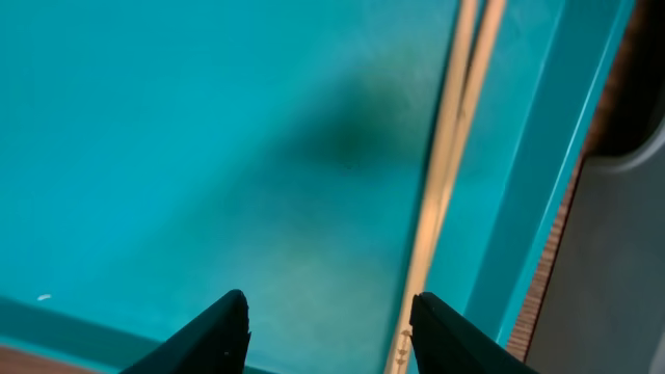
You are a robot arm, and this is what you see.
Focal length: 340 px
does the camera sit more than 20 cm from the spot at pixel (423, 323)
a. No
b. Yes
a
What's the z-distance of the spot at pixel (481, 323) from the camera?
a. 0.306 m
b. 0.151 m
b
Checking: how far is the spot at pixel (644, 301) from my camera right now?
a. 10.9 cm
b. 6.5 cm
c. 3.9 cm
a
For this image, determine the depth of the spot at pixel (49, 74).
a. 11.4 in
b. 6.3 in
b
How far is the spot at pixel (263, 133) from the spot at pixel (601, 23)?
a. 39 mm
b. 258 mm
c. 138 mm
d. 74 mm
c
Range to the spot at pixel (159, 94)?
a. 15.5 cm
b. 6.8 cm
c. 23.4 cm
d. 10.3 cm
a
